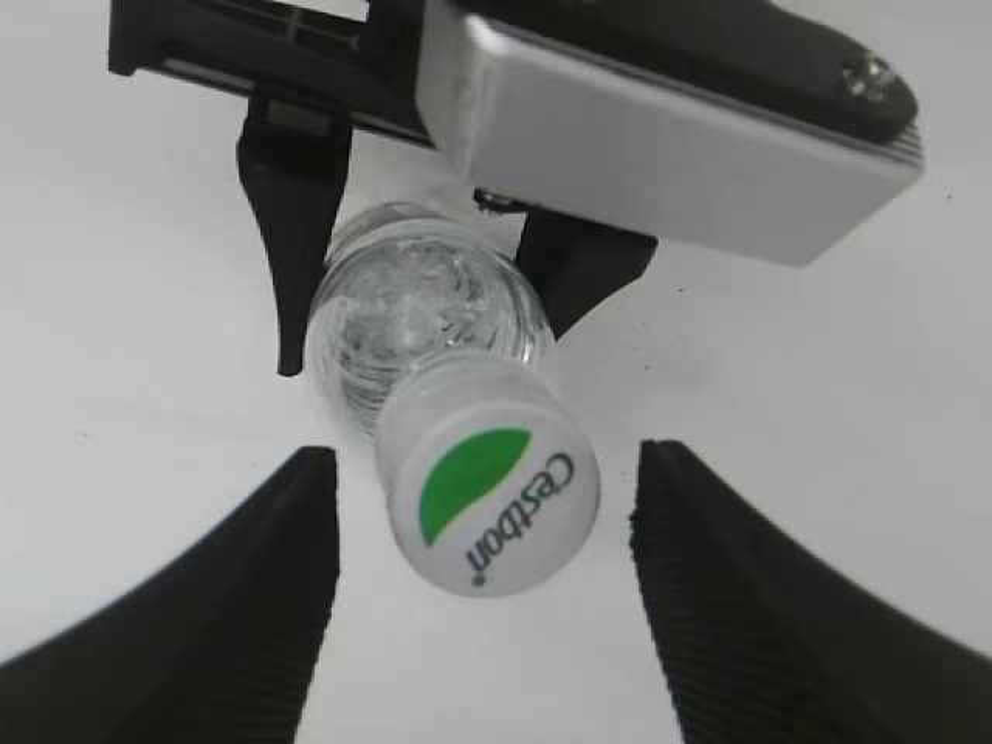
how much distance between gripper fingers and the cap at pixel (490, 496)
0.5 cm.

